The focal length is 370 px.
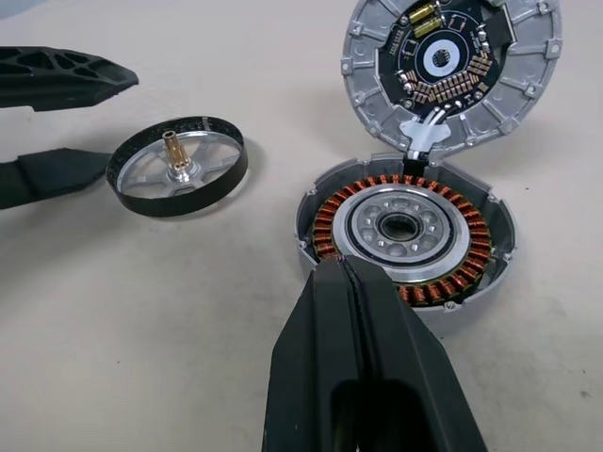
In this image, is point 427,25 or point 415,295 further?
point 427,25

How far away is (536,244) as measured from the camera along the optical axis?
0.580 feet

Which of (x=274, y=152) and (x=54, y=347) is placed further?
(x=274, y=152)

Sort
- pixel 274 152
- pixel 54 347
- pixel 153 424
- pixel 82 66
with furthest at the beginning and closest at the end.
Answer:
1. pixel 274 152
2. pixel 82 66
3. pixel 54 347
4. pixel 153 424

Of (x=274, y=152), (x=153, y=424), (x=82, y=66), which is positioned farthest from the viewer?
(x=274, y=152)

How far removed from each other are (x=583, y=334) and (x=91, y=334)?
0.207m

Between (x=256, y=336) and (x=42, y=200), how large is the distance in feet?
0.523

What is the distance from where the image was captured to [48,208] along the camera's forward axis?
0.743 feet

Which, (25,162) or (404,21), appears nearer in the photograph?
(404,21)

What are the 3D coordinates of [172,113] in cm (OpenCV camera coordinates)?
(-9.8, -8.9, 29.1)

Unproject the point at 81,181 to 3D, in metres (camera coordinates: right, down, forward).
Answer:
(-0.135, -0.028, 0.229)

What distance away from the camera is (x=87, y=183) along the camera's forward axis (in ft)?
0.764

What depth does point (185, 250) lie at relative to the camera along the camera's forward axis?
0.641 feet

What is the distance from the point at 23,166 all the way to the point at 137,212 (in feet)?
0.244

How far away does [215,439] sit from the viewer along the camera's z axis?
133mm

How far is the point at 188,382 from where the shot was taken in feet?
0.484

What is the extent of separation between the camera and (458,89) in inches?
6.73

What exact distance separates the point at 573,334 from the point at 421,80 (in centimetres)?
12.7

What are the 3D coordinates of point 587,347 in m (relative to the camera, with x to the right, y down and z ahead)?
(0.112, 0.046, 0.141)

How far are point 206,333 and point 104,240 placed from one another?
0.293ft

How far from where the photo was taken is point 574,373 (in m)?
0.136

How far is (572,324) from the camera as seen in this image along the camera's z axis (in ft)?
0.486

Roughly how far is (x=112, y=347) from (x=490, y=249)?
166 mm
